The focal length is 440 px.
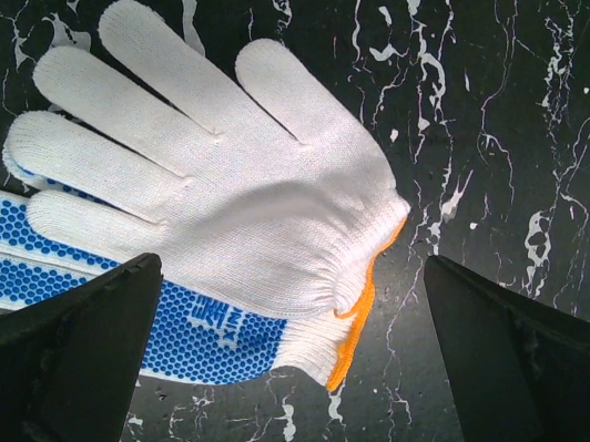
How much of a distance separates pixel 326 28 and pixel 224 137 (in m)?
0.083

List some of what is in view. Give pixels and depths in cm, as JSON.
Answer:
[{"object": "blue-dotted glove", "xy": [203, 333], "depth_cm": 24.5}]

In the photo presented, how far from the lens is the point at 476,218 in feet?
0.974

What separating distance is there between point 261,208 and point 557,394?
165 millimetres

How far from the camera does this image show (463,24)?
0.847ft

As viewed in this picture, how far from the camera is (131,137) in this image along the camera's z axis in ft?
0.678

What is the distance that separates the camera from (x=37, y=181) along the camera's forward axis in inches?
7.93

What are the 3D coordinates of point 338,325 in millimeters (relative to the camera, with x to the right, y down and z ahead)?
(27, 64, 269)

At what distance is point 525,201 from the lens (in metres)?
0.307

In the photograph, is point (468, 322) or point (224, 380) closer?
point (468, 322)

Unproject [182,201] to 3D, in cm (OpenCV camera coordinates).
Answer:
(-5.6, -1.0, 21.7)

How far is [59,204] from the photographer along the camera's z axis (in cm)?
20.1

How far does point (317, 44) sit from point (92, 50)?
0.114 m

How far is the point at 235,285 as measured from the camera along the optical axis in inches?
8.40

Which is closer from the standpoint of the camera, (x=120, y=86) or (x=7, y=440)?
(x=7, y=440)

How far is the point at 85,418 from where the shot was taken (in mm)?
98

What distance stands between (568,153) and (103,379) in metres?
0.329

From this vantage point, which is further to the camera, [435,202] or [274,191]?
[435,202]
